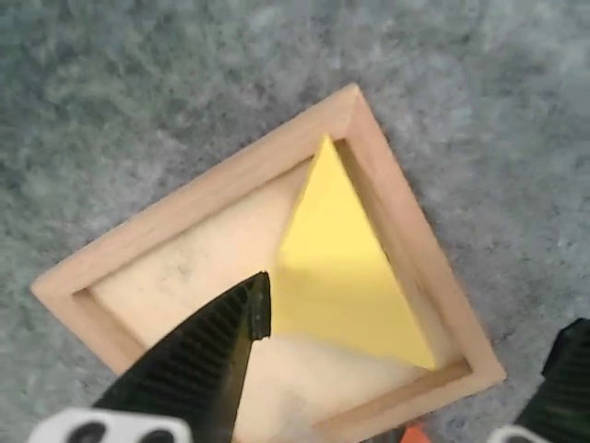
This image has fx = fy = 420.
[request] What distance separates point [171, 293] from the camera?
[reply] 149 millimeters.
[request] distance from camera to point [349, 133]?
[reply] 121 millimeters.
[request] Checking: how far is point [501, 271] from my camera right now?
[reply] 152 millimeters.
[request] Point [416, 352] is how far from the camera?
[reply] 140 millimeters.
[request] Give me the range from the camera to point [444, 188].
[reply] 138 millimeters.
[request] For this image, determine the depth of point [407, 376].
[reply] 164 millimeters.
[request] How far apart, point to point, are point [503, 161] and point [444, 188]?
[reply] 20 millimeters.
